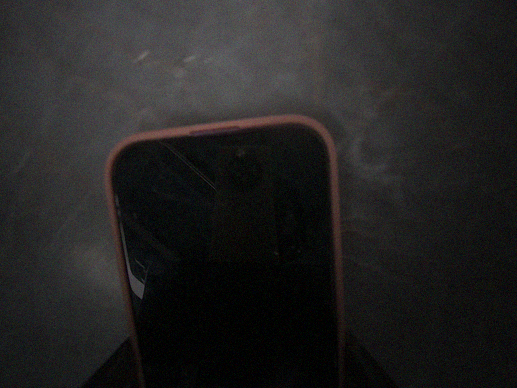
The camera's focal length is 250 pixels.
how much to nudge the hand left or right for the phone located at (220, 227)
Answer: Left 0.5 centimeters.
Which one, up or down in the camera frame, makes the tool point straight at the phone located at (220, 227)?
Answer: Up.
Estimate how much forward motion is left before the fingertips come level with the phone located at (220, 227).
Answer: 1.2 centimeters.
